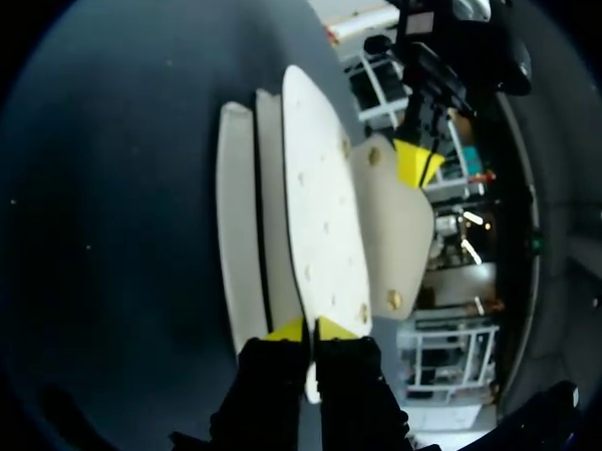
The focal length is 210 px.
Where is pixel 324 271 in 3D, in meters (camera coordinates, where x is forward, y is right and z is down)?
(0.116, 0.013, 0.025)

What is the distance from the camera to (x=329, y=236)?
12.6 cm

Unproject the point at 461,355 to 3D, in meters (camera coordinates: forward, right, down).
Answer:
(2.239, 2.590, 2.081)

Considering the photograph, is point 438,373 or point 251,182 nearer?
point 251,182

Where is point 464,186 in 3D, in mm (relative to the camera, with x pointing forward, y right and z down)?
(2269, 2221, -568)

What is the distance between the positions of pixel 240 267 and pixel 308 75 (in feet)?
1.02

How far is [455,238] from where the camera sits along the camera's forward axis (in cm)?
293.1

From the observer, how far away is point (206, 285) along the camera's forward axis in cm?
11.1

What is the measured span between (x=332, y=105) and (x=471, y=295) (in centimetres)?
400.9

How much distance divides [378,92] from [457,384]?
510.7 centimetres

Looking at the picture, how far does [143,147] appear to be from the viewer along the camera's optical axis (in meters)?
0.09

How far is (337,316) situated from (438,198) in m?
3.10

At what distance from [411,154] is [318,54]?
385 mm

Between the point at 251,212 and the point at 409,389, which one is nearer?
the point at 251,212

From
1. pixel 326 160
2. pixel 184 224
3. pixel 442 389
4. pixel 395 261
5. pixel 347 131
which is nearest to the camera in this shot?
pixel 184 224

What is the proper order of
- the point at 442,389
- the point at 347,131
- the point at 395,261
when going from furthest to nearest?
the point at 442,389 → the point at 347,131 → the point at 395,261

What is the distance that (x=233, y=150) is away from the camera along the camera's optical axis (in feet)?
0.47

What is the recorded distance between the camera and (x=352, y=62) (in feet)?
9.12

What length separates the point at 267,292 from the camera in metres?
0.14

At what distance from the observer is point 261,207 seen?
14.9cm

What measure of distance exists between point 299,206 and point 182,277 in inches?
2.89

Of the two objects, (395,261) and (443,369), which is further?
(443,369)

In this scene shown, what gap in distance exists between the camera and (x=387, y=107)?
7.869ft
